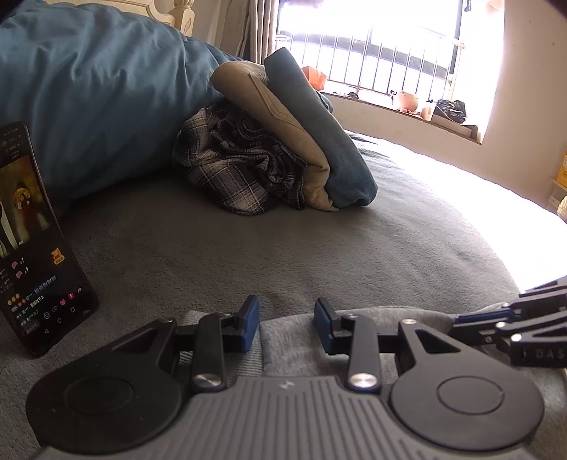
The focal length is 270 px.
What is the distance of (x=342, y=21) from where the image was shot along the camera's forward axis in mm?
1666

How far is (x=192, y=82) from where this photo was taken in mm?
285

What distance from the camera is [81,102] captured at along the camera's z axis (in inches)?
5.96

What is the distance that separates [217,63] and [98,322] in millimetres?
413

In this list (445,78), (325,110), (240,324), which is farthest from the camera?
(445,78)

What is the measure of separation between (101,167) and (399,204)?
396 millimetres

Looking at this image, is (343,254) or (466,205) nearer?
(343,254)

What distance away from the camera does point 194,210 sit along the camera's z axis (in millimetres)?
262

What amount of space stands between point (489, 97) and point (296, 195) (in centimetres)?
188.3

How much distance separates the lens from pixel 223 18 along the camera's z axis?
111.6 cm

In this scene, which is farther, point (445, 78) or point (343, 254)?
point (445, 78)

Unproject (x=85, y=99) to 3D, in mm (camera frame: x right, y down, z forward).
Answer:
(-175, -123, 155)

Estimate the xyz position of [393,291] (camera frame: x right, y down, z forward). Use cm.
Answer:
(9.0, 4.3, 20.6)

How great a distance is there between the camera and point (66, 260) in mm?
135

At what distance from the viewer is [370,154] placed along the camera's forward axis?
2.090 ft

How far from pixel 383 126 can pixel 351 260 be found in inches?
60.54

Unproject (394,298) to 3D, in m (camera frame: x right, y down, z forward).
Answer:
(0.088, 0.048, 0.199)

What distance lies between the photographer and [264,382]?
0.064 metres

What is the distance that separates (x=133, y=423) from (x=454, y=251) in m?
0.337

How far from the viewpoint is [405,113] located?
1.414 m

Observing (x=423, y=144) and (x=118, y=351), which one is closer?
(x=118, y=351)

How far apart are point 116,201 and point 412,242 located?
0.340 metres

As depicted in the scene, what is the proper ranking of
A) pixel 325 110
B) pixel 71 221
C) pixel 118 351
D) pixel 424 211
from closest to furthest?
pixel 118 351 < pixel 71 221 < pixel 325 110 < pixel 424 211
